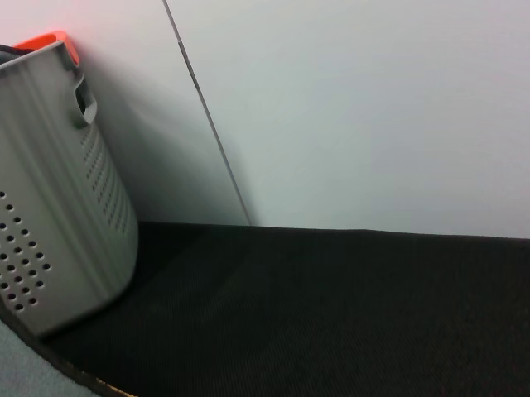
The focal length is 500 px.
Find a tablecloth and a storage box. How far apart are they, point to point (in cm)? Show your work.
Tablecloth: at (331, 307), depth: about 39.3 cm
Storage box: at (58, 190), depth: about 37.1 cm
Offset in the image plane: about 22.3 cm
Depth offset = 39.3 - 37.1 = 2.2 cm
Total distance = sqrt(offset in the image plane^2 + depth offset^2) = sqrt(22.3^2 + 2.2^2) = 22.4 cm
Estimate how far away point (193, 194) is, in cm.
55.9
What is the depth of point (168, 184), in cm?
56.5
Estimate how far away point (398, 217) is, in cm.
46.7
